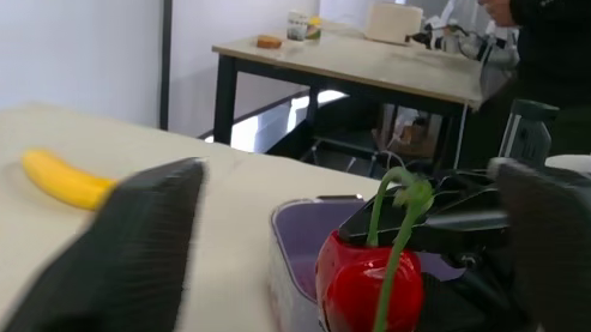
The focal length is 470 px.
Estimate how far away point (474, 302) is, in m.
0.157
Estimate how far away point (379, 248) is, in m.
0.116
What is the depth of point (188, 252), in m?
0.089
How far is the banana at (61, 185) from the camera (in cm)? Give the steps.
True size ≈ 3.7 cm
Edges: (56, 198), (70, 167)
Apparent size = √((70 - 56)² + (198 - 167)²) = 34 px
Depth = focal length × true size / apparent size = 470 × 3.7 / 34 = 51.1 cm
